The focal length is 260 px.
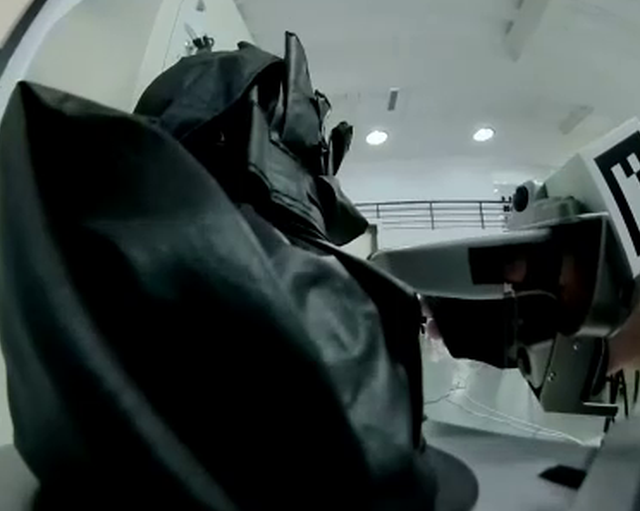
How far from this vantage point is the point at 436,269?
5.30 inches

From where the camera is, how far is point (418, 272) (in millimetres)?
140

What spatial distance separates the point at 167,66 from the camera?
0.226 metres

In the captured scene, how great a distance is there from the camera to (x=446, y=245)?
0.131 m

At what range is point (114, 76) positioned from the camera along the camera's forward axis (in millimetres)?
187

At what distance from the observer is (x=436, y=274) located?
0.135 m
